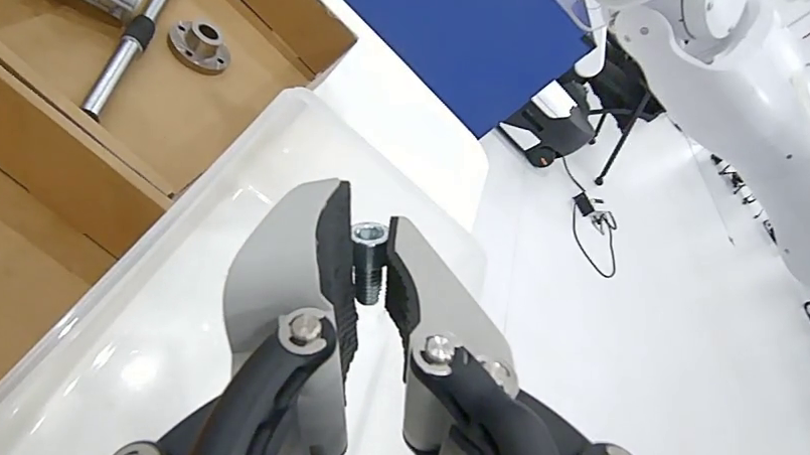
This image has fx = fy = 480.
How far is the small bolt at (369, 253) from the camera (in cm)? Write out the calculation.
Real span ≈ 2.2 cm
Edges: (369, 221), (369, 305)
Span in pixels = 305 − 221 = 84 px
Depth = focal length × real span / span in pixels = 480 × 2.2 / 84 = 12.6 cm
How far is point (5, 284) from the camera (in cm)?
24.2
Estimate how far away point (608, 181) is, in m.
3.264
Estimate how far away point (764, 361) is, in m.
3.408
